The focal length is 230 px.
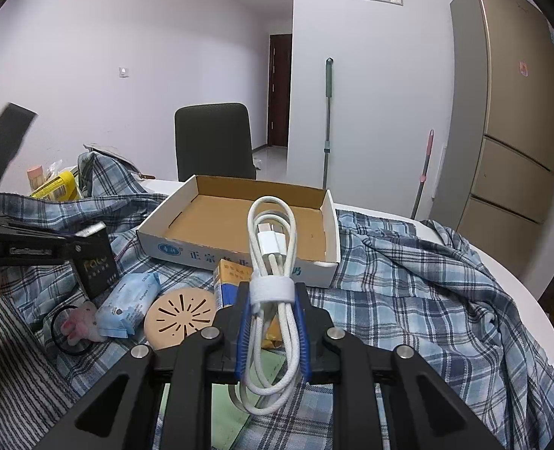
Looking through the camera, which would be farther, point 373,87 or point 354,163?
point 354,163

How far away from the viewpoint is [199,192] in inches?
16.16

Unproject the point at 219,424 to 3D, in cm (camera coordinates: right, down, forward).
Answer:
(-3.9, 14.3, 11.6)

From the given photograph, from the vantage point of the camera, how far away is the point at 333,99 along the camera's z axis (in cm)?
115.1

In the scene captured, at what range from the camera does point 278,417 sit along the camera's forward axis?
12.8cm

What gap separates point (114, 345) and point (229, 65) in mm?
3219

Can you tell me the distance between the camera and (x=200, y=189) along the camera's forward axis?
1.338ft

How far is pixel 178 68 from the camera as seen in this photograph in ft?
5.702

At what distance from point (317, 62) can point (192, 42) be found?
162.9 centimetres

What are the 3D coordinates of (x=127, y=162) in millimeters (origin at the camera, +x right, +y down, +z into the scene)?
(-390, -166, 501)

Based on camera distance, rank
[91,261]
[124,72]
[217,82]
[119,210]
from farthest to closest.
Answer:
[217,82], [124,72], [119,210], [91,261]

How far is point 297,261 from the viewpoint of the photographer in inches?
9.19

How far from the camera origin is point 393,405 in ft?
0.162

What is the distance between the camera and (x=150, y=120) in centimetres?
168.0

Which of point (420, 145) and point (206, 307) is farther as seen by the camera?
point (420, 145)

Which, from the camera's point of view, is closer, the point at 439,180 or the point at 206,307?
the point at 206,307

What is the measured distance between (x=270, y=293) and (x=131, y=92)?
205.2 centimetres

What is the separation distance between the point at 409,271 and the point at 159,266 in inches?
13.19

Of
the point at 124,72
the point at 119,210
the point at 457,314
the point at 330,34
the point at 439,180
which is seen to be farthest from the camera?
the point at 124,72

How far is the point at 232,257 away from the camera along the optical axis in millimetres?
240

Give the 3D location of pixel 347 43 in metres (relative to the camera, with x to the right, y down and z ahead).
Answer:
(0.401, -1.011, 0.952)

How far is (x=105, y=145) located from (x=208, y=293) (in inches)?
70.16

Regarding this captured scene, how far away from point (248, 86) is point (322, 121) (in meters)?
2.469
